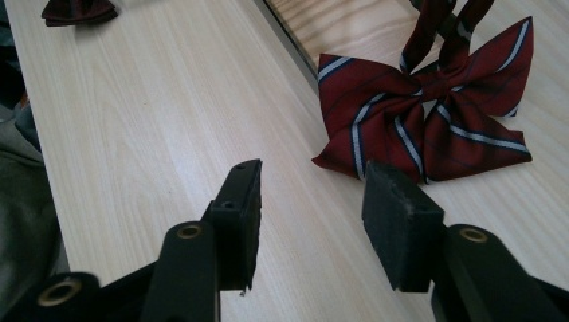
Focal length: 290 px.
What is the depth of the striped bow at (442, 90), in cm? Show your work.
Real size ≈ 13.0 cm
Opposite edges: (319, 89), (522, 92)
Apparent size = √((522 - 319)² + (92 - 89)²) = 203 px
Depth = focal length × real size / apparent size = 290 × 13.0 / 203 = 18.6 cm
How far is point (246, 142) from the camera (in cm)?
22.4
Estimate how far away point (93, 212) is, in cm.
23.0
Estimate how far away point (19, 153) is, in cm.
31.5
